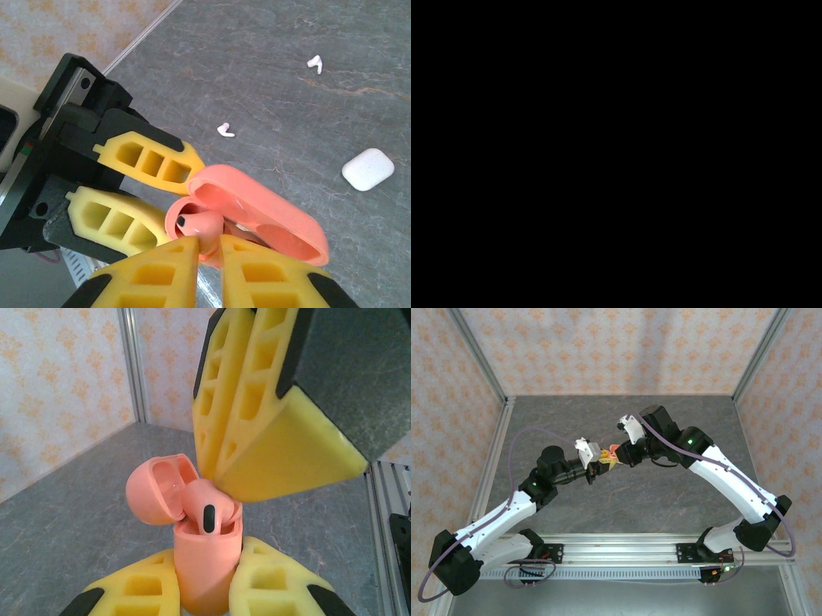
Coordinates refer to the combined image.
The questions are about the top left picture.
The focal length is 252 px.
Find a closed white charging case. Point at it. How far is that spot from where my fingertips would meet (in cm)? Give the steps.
Where the fingertips would meet: at (209, 246), depth ≈ 9.3 cm
Closed white charging case: at (367, 169), depth ≈ 33.7 cm
Forward = object depth - fingertip depth = 33.7 - 9.3 = 24.4 cm
Right of the fingertips ≈ 21.6 cm
Down from the fingertips ≈ -1.2 cm
Total distance = √(forward² + right² + down²) = √(24.4² + 21.6² + (-1.2)²) = 32.6 cm
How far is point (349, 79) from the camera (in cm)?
40.4
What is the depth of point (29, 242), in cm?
11.8
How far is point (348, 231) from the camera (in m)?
0.337
